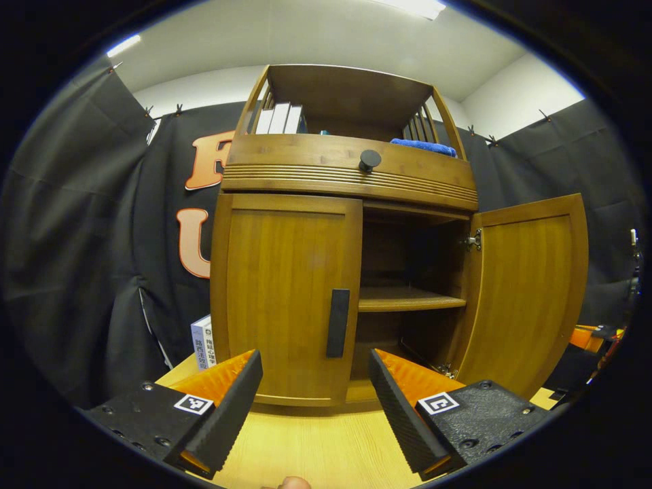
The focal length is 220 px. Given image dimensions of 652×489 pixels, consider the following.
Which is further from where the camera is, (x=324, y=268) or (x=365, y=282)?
(x=365, y=282)

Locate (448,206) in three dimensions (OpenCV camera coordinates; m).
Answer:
(0.261, -0.093, 0.404)

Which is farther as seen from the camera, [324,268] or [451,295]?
[451,295]

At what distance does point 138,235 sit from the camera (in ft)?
2.250

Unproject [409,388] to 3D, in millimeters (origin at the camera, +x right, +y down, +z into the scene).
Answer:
(46, 87, 86)

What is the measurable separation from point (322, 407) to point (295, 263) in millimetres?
472

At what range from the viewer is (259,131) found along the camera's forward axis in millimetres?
495

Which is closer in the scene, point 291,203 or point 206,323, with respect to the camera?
point 291,203

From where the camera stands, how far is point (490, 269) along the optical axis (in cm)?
34.5

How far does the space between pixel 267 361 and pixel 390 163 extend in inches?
20.53

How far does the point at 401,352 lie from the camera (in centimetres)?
67.5

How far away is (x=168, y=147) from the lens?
76.1 centimetres

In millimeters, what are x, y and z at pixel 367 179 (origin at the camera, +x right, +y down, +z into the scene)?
(80, -142, 396)

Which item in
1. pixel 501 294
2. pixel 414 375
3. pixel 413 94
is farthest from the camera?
pixel 413 94

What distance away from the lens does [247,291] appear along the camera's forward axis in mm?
367

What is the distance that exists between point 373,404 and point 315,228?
1.827ft

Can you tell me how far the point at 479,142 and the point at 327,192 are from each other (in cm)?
121.3

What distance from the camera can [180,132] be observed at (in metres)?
0.776

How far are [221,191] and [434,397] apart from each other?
17.60 inches

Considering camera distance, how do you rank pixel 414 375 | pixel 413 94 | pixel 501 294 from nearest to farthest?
pixel 414 375 < pixel 501 294 < pixel 413 94

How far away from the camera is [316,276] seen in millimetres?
383

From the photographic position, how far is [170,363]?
732 millimetres

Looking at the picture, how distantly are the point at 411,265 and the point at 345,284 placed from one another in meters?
0.431
